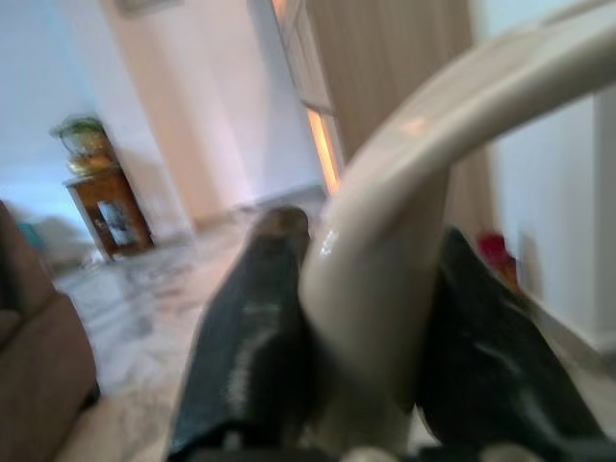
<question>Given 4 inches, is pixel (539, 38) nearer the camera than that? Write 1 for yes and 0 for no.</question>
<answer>1</answer>
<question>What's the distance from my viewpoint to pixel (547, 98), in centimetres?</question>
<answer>About 6.6 centimetres.</answer>
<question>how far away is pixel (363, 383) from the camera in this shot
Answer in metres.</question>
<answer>About 0.067 metres.</answer>
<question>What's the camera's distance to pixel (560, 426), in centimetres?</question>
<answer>About 7.4 centimetres.</answer>
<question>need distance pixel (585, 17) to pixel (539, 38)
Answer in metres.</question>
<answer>About 0.007 metres.</answer>
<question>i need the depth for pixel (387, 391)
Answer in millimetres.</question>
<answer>About 68 millimetres.</answer>
